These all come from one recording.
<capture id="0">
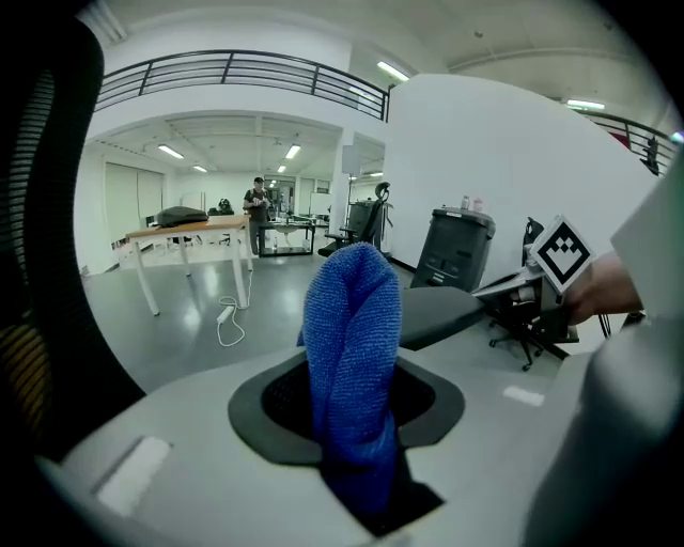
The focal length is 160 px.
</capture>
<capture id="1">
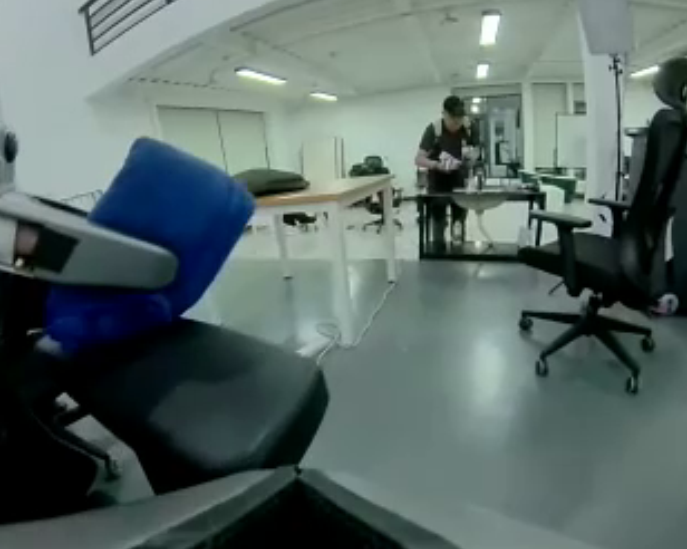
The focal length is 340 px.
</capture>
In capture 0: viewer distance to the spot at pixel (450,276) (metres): 1.28
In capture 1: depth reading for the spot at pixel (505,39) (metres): 3.98
